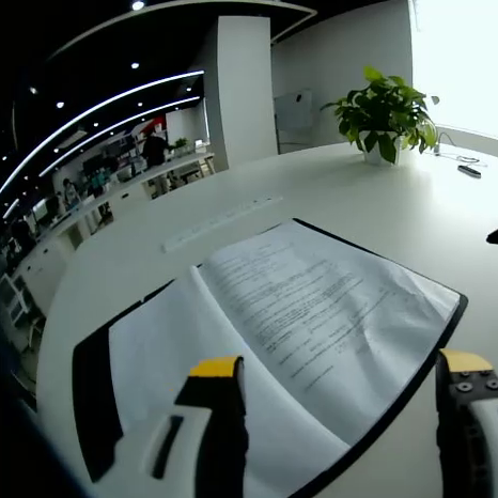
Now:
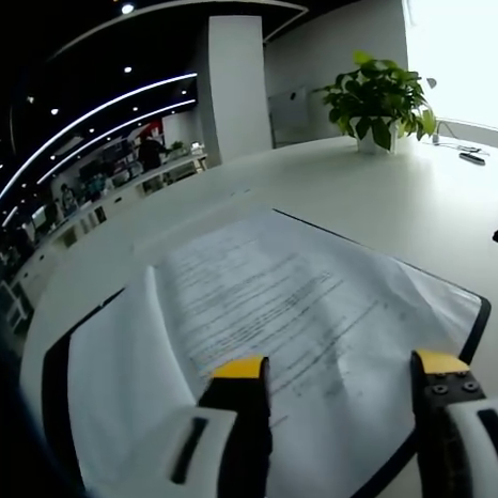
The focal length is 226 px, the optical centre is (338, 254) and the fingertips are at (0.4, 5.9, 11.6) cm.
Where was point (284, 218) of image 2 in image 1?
[306, 228]
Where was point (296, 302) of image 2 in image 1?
[331, 294]
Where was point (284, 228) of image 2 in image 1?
[311, 237]
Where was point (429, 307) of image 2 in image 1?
[424, 295]
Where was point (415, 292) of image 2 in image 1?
[414, 286]
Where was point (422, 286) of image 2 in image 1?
[419, 284]
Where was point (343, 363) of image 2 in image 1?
[367, 334]
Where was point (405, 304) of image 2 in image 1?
[407, 292]
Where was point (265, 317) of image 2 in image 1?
[309, 304]
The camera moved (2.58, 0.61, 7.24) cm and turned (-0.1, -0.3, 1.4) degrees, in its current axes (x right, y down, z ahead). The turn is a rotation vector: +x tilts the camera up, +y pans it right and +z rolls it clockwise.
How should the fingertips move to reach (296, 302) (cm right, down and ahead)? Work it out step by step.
Same point in image 1: (331, 294)
Lens distortion: small
With the camera's turn undone = (331, 294) rotated by (0.1, 0.3, -1.4) degrees = (333, 294)
Disparity in x = 333 − 296 = 37 px
Pixels from centre = 333 − 338 = -5 px
Depth = (focal length × move right − pixels from centre × move ahead) / disparity = (226 × 2.58 − (-5) × 7.24) / 37 = (583.08 − (-36.2)) / 37 = 619.28 / 37 = 16.7 cm
Right of the camera ≈ -3.2 cm
Down from the camera ≈ 3.7 cm
Offset = (right, down, depth) − fingertips = (-3.2, 3.7, 16.7) − (0.4, 5.9, 11.6) = (-3.6, -2.2, 5.1) cm
Is that point where the fingertips would close? no
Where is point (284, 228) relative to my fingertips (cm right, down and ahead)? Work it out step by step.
Same point in image 1: (311, 237)
Lens distortion: small
With the camera's turn undone = (311, 237) rotated by (0.1, 0.3, -1.4) degrees = (312, 237)
Disparity in x = 312 − 284 = 28 px
Pixels from centre = 312 − 338 = -26 px
Depth = (focal length × move right − pixels from centre × move ahead) / disparity = (226 × 2.58 − (-26) × 7.24) / 28 = (583.08 − (-188.24)) / 28 = 771.32 / 28 = 27.5 cm
Right of the camera ≈ -6.7 cm
Down from the camera ≈ -3.3 cm
Offset = (right, down, depth) − fingertips = (-6.7, -3.3, 27.5) − (0.4, 5.9, 11.6) = (-7.1, -9.2, 15.9) cm
Is that point where the fingertips would close? no
